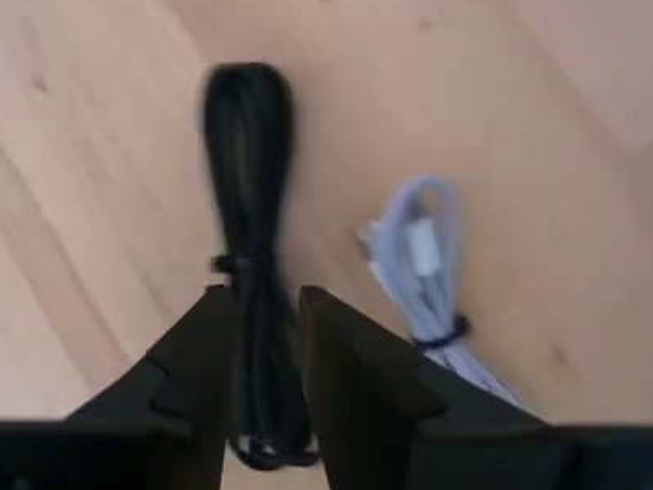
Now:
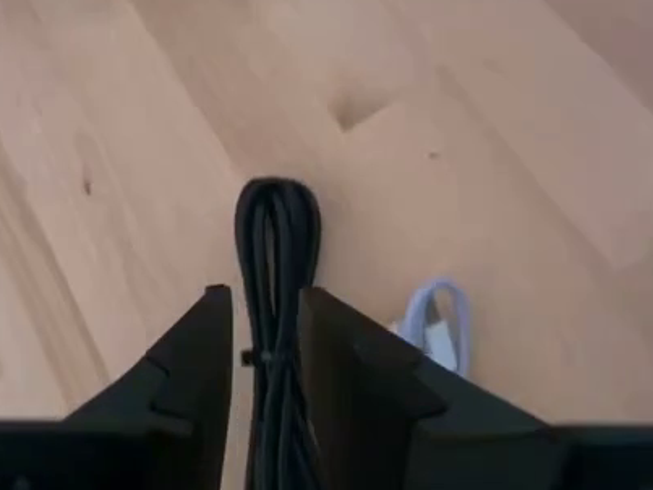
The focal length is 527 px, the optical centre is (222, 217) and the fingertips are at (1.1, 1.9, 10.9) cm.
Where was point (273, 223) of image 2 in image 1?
[240, 114]
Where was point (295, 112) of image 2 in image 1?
out of view
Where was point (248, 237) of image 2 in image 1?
[212, 130]
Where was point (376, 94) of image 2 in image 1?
out of view
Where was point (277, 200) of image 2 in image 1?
[244, 91]
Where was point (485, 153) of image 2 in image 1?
[486, 21]
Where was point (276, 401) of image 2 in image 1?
[250, 304]
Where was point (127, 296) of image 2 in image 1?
[92, 199]
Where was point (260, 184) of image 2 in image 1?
[225, 71]
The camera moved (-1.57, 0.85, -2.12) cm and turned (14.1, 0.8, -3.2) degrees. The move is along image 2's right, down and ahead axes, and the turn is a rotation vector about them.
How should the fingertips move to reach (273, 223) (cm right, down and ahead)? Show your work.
Same point in image 1: (240, 114)
Lens distortion: small
Corrected for the turn = (240, 114) rotated by (-14.1, -0.8, 3.2) degrees = (234, 246)
Disparity in x = 234 - 273 = -39 px
Pixels from centre = 234 - 222 = 12 px
Depth = (focal length × move right - pixels from centre × move ahead) / disparity = (527 × (-1.57) - 12 × (-2.12)) / (-39) = (-827.39 - (-25.44)) / (-39) = -801.95 / (-39) = 20.6 cm
Right of the camera = (x - centre x) × depth / focal length = (273 - 222) × 20.6 / 527 = 2.0 cm
Down from the camera = (y - centre y) × depth / focal length = (223 - 217) × 20.6 / 527 = 0.2 cm
From the fingertips = (right, down, depth) - fingertips = (2.0, 0.2, 20.6) - (1.1, 1.9, 10.9) = (0.9, -1.7, 9.7) cm
Between the fingers? no
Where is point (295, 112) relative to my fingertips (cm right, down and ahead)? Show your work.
Same point in image 1: out of view, so can't triangulate
Depth by eye ≈ 23.2 cm
Right of the camera = (x - centre x) × depth / focal length = (295 - 222) × 23.2 / 527 = 3.2 cm
Down from the camera = (y - centre y) × depth / focal length = (112 - 217) × 23.2 / 527 = -4.6 cm
From the fingertips = (right, down, depth) - fingertips = (3.2, -4.6, 23.2) - (1.1, 1.9, 10.9) = (2.1, -6.5, 12.3) cm
Between the fingers? no
